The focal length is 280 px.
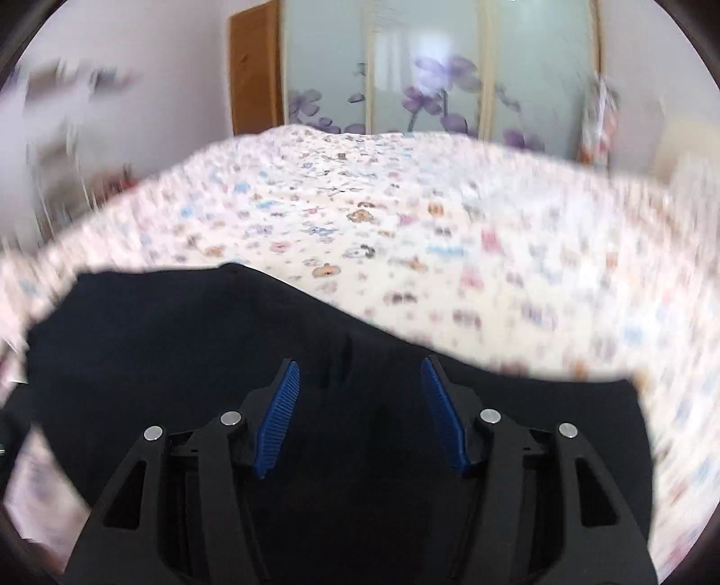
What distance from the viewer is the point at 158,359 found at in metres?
0.190

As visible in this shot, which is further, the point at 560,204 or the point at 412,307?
the point at 560,204

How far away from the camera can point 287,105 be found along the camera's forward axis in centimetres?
187.8

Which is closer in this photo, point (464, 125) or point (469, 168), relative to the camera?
point (469, 168)

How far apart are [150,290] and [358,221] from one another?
0.290 metres

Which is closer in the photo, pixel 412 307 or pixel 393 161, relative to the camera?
pixel 412 307

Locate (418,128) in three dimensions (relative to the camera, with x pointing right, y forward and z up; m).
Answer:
(0.426, 1.732, 1.196)

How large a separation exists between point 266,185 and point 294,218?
0.193 metres

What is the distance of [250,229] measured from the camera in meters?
0.380

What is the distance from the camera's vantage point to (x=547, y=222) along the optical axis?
1.341 feet

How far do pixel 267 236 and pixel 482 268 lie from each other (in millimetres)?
280

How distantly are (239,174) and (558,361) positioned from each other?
718 millimetres

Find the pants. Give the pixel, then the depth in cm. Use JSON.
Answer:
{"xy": [180, 342], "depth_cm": 20.4}

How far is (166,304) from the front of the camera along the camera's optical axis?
0.235 m

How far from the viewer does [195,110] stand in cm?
203.2

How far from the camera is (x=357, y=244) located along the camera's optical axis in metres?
0.338

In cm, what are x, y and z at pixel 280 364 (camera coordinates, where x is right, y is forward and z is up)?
(-5.8, 19.1, -5.1)

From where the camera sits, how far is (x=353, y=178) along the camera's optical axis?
0.566m
